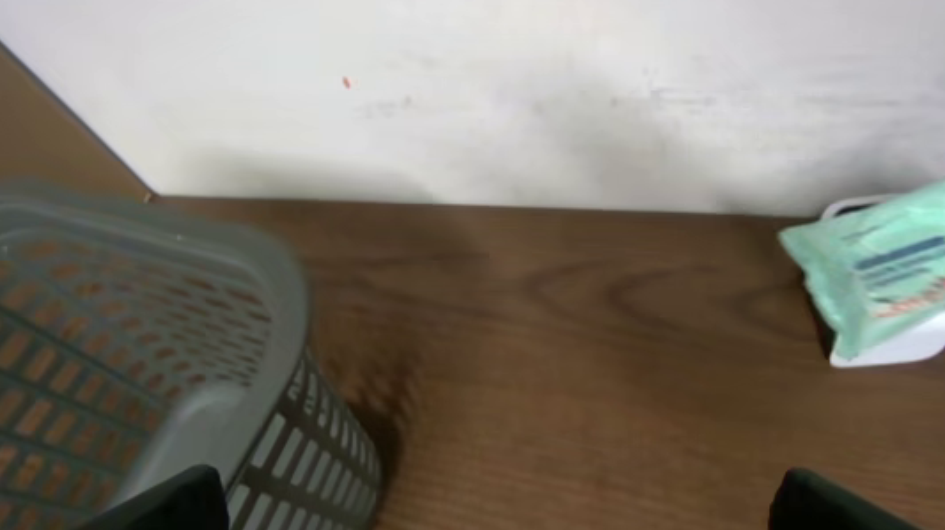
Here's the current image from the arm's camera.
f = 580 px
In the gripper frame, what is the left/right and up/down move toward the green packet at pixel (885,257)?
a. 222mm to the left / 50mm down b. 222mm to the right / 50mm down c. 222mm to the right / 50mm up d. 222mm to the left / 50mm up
b
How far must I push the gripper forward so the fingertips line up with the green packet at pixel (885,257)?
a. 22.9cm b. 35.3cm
a
